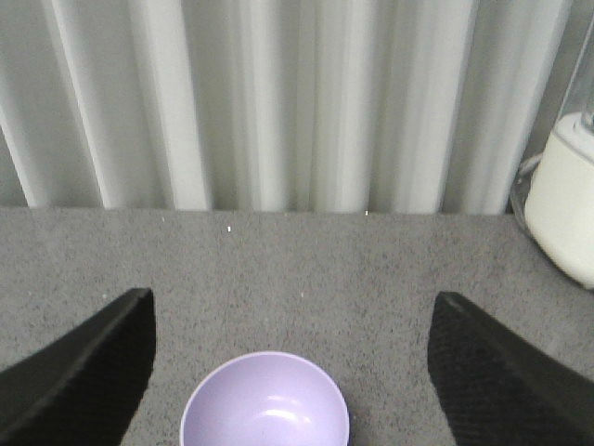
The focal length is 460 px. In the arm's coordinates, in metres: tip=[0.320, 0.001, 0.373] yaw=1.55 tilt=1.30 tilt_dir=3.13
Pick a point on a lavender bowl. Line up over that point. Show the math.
Lavender bowl: at (264, 399)
Going straight down, the gripper lands: below the image
Gap right in the image ~ -0.031 m
Gap up in the image ~ 0.163 m
Image right, in the arm's axes = (cos(yaw), sin(yaw)) = (cos(1.55), sin(1.55)) = (0.021, 1.000)
Image up, in the arm's axes = (-sin(yaw), cos(yaw)) = (-1.000, 0.021)
Move = gap right * image right + gap up * image up = -0.031 * (0.021, 1.000) + 0.163 * (-1.000, 0.021) = (-0.164, -0.028) m
New position = tip + move = (0.320, 0.001) + (-0.164, -0.028) = (0.156, -0.027) m
Length of the move = sqrt((-0.164)**2 + (-0.028)**2) = 0.166 m
Lined up already (within 0.02 m)? 0.166 >= 0.02, so no
